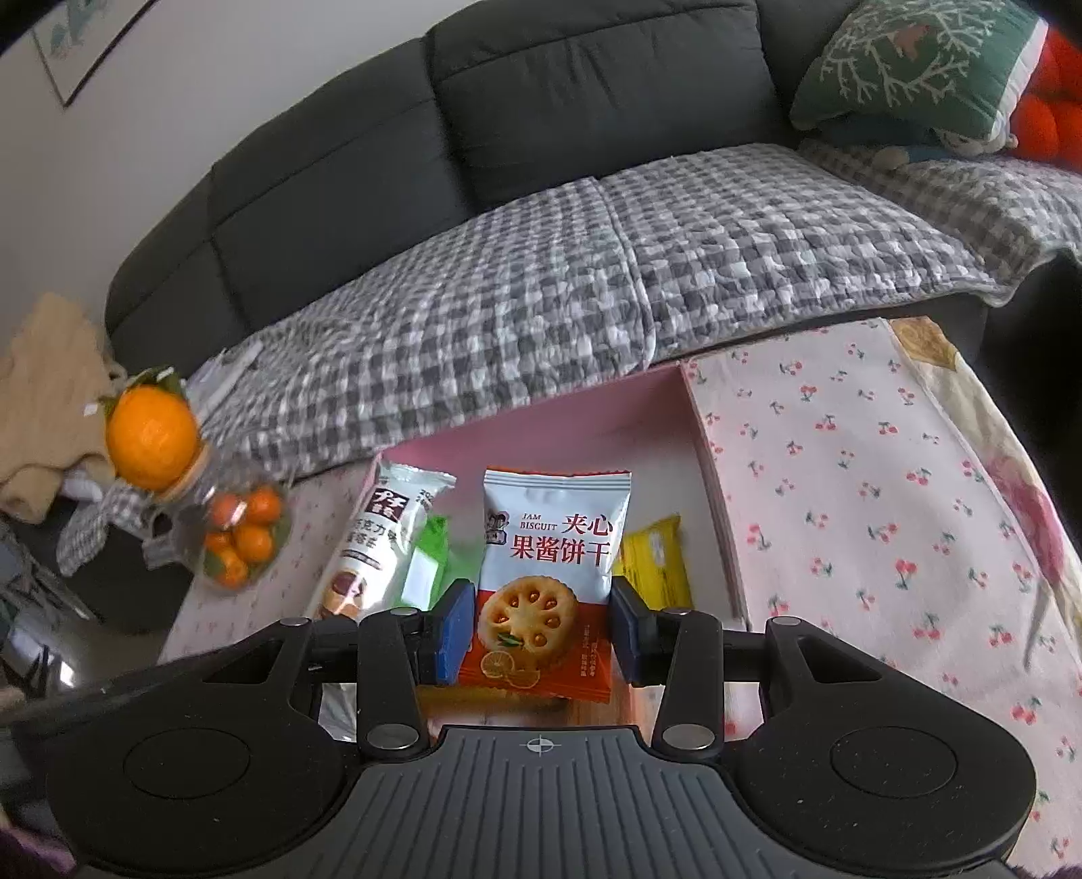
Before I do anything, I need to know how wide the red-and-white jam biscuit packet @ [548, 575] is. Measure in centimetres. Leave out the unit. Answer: 3.8
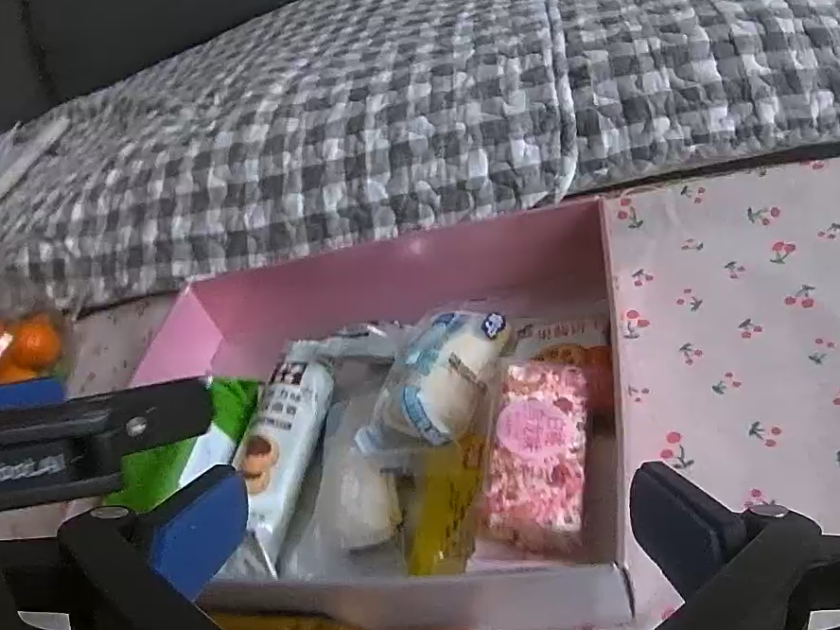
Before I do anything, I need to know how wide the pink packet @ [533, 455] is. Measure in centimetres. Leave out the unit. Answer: 3.3
